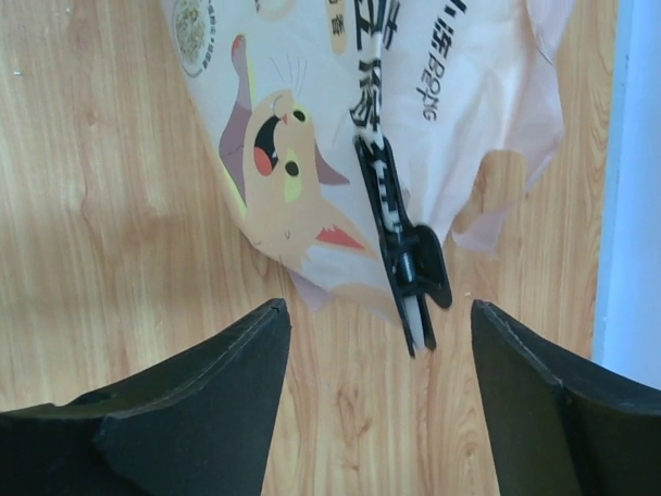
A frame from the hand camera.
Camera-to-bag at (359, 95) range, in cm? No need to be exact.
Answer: 19 centimetres
